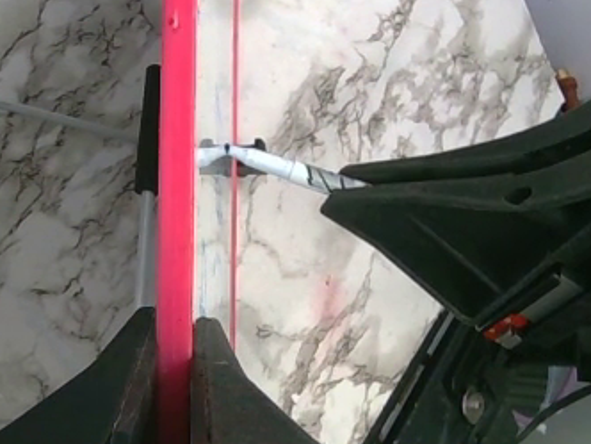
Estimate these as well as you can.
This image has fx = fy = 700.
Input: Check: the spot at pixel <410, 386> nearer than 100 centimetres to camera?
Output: Yep.
